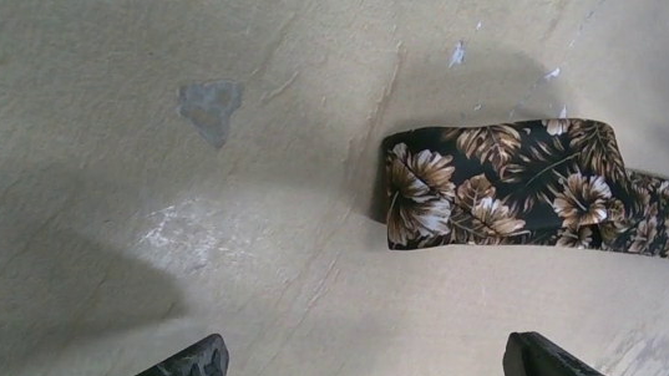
> Figure out whether the fabric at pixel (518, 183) lies left or right of the hand.
right
> How far does the TCP still need to travel forward to reach the level of the fabric?
approx. 4.7 cm
